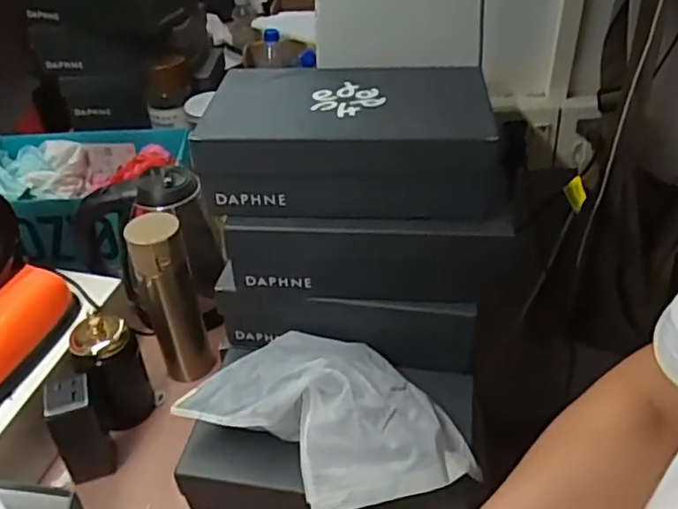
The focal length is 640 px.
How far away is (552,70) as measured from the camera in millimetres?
779

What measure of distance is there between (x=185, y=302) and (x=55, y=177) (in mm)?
431

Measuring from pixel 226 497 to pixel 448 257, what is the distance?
339mm

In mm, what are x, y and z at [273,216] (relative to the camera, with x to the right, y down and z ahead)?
(-68, -39, 669)

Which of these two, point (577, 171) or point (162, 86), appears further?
point (162, 86)

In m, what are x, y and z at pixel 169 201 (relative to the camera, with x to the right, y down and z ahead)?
(-0.222, -0.069, 0.845)

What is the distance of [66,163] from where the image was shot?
1121 millimetres

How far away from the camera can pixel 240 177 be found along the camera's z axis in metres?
0.64

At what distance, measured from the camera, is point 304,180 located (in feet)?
2.10

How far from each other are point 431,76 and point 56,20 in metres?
0.75

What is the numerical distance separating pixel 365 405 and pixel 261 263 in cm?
19.3

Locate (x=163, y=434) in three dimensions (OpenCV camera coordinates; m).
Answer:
(-0.217, 0.223, 0.798)

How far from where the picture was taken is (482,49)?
0.73 metres

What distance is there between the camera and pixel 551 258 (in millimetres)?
843

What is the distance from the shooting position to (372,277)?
0.68m

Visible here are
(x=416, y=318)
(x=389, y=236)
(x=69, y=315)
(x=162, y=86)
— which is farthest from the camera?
(x=162, y=86)

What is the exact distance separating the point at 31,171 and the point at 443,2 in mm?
721

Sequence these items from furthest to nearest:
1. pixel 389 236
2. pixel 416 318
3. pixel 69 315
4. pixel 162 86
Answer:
pixel 162 86 > pixel 69 315 > pixel 416 318 > pixel 389 236

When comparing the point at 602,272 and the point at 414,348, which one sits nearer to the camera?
the point at 414,348

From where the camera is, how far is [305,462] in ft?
1.97

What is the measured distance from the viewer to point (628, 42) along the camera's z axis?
727 mm

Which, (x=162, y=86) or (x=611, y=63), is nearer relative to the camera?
(x=611, y=63)

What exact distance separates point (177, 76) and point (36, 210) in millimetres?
365
